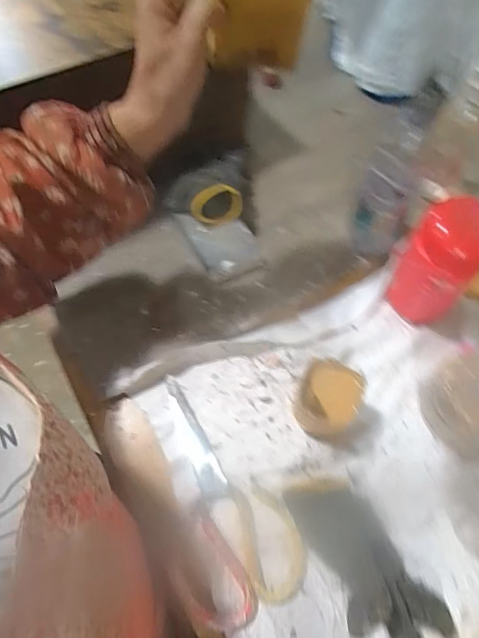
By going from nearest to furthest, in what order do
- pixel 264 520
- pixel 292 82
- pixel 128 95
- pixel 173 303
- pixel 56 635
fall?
1. pixel 56 635
2. pixel 128 95
3. pixel 264 520
4. pixel 173 303
5. pixel 292 82

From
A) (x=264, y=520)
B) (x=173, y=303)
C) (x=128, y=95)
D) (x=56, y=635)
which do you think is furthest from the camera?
(x=173, y=303)

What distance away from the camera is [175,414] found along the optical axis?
0.440 metres

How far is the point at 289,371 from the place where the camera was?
0.468m

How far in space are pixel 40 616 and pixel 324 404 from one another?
0.276 m

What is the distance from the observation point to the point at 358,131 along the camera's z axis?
63.3 cm

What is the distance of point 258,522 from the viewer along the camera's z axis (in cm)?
38.6

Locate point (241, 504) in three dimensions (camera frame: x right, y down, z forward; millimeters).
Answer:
(4, 184, 397)

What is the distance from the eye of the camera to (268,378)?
0.464 meters

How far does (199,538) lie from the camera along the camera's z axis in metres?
0.381

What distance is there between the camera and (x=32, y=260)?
1.234 feet

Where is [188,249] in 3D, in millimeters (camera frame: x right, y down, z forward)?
(-60, -84, 542)

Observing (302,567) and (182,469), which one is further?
(182,469)

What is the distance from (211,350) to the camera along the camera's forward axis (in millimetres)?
471

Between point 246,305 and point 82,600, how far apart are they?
1.142ft

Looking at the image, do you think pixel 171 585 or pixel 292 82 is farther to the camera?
pixel 292 82

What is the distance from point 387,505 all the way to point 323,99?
2.052 ft

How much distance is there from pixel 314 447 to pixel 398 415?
104mm

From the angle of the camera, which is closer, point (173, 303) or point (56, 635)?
point (56, 635)

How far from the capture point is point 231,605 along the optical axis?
35.0 centimetres

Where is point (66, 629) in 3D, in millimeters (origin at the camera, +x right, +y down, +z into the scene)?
(-82, 150, 197)

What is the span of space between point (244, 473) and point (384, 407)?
17.0cm

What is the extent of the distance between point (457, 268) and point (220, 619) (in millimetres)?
398
